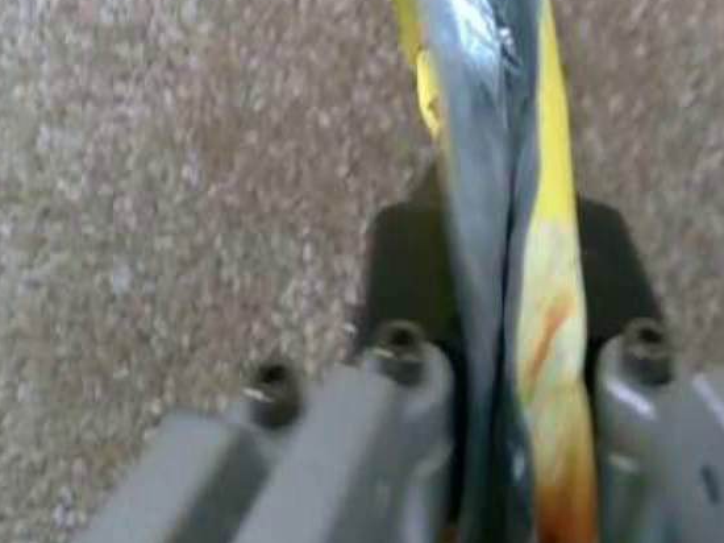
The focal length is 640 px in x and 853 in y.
The distance from the surface at column 171, row 244 to the surface at column 646, row 334 is 10.1 centimetres.
The distance from the surface at column 546, row 450 to the surface at column 319, row 262 is 6.3 centimetres.
The distance from the surface at column 674, row 310 to the surface at column 454, row 307 is 5.7 centimetres.
The scene depth at the surface at column 674, row 310 is 12.6 centimetres.
The range from the camera to the surface at column 646, row 334 is 8.8 centimetres.
The camera is separated from the surface at column 546, row 450 by 9.2 centimetres.
The depth of the surface at column 171, row 244 is 14.5 centimetres.
